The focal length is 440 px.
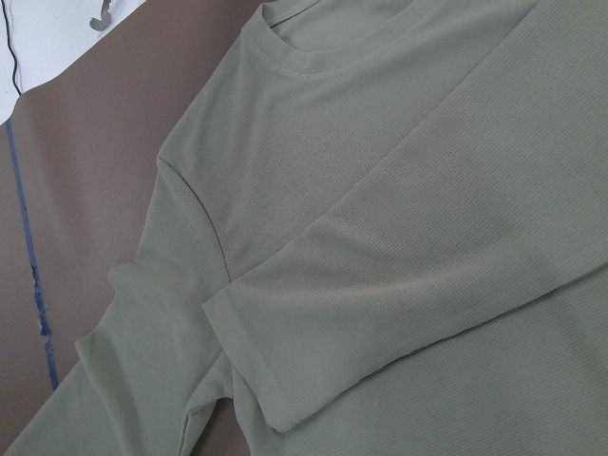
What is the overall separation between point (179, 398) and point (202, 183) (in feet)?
0.626

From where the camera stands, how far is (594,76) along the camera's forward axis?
0.277 meters

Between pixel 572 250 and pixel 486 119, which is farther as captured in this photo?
pixel 486 119

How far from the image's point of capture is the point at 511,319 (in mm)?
281

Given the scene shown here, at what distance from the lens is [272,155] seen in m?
0.376

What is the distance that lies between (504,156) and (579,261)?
0.081 m

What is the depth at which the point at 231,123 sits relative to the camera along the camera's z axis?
1.309ft

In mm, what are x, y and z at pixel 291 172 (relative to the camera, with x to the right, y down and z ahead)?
(-12, -45, 365)

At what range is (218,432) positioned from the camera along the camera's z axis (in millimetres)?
362

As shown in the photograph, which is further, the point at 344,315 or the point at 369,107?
the point at 369,107

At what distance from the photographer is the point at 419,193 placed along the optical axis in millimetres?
314

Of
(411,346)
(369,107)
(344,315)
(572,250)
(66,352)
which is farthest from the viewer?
(66,352)

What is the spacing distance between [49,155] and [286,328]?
1.180 feet

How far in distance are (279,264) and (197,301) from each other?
8.9cm

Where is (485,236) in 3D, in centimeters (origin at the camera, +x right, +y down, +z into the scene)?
(11.9, 0.6, 29.0)

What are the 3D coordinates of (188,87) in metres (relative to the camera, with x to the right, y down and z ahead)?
(-0.113, -0.135, 0.427)

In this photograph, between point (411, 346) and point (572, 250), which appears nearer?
point (572, 250)

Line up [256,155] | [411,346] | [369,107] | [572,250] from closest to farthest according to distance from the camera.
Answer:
[572,250] < [411,346] < [369,107] < [256,155]

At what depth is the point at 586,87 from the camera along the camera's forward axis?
27.8cm

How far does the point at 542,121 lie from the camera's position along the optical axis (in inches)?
11.28

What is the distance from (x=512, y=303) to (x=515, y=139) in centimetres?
10.8

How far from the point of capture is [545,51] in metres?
0.292

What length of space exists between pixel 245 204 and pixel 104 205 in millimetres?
174
